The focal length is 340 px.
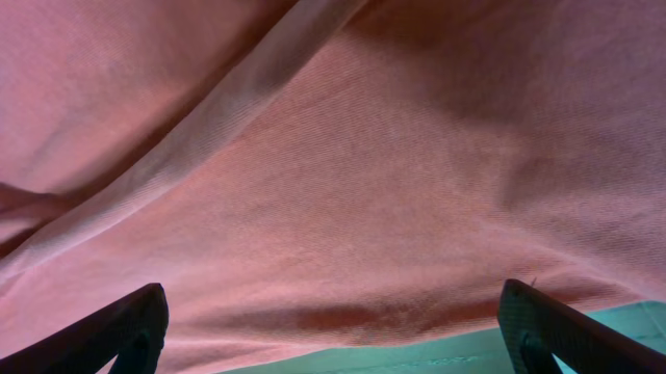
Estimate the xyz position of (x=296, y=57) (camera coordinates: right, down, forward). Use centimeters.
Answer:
(-1.1, -4.2, 10.9)

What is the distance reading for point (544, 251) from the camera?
13.0 centimetres

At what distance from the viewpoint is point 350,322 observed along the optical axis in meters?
0.172

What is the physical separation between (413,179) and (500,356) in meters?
0.106

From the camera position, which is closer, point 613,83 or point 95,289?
point 613,83

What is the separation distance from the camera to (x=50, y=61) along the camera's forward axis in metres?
0.135

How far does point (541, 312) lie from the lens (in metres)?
0.077

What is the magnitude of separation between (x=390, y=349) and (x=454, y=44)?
0.485 feet

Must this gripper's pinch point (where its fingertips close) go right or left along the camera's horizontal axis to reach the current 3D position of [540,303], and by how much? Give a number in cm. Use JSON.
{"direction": "right", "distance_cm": 5.0}

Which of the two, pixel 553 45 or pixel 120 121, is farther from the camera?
pixel 120 121

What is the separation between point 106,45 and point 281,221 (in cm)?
9.6

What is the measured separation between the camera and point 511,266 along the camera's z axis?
0.136 m

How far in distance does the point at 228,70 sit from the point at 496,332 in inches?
6.37

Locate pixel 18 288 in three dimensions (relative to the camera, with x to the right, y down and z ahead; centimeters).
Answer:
(-21.0, 6.9, 22.5)

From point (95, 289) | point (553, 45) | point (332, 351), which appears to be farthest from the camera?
point (95, 289)

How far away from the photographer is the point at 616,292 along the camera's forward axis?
13.2 centimetres

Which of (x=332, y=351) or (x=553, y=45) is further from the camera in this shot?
(x=332, y=351)

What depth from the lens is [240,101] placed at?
12.0 cm

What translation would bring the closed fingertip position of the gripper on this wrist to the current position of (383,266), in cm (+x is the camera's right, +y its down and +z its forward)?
(2.4, 0.1, 5.5)

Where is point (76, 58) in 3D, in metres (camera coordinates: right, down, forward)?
(-0.100, -0.050, 0.132)

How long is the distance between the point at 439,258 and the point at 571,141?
6.5 cm

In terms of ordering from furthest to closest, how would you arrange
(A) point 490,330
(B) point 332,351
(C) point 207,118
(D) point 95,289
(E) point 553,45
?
(D) point 95,289 > (B) point 332,351 > (A) point 490,330 > (C) point 207,118 > (E) point 553,45

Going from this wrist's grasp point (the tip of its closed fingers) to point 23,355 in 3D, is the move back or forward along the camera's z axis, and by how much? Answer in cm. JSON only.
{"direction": "back", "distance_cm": 3.6}

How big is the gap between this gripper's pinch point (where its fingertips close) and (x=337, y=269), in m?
0.062

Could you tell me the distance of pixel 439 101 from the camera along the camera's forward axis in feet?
0.364

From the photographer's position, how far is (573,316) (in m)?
0.072

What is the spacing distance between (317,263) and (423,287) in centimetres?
4.9
